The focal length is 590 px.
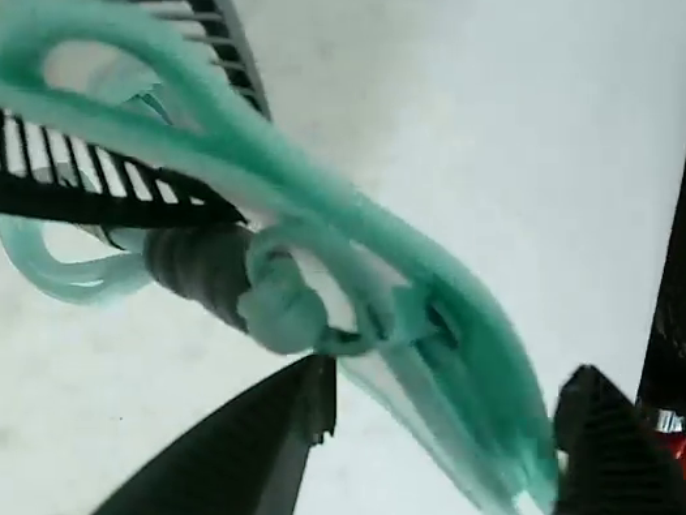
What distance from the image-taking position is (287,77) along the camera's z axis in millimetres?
282

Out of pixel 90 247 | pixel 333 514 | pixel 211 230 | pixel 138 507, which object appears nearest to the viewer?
pixel 138 507

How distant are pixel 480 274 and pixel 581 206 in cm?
8.3

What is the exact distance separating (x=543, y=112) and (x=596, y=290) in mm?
135

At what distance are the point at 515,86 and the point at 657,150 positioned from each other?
0.422 feet

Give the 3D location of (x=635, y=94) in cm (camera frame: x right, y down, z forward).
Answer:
(18.6, -10.3, 37.1)

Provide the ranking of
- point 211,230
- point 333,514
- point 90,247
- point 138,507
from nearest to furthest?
point 138,507, point 211,230, point 90,247, point 333,514

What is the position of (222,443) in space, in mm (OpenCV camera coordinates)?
(-20, 31, 98)

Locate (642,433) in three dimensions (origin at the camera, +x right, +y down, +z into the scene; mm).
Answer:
(54, 32, 104)

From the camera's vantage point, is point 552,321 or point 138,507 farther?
point 552,321

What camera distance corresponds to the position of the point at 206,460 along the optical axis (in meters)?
0.094

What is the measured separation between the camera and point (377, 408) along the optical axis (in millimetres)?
357

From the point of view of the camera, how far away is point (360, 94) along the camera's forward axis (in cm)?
29.8

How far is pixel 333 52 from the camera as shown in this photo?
28.8 centimetres

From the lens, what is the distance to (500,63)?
326 millimetres

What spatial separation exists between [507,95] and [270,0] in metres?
0.143

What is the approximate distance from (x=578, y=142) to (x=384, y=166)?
0.135 meters

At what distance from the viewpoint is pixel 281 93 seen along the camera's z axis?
283 millimetres

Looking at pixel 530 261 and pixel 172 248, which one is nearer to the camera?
pixel 172 248

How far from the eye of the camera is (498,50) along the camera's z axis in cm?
32.4

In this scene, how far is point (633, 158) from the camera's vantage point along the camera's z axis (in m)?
0.384

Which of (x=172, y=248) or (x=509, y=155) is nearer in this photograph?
(x=172, y=248)

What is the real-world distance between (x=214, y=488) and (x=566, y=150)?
1.082 ft
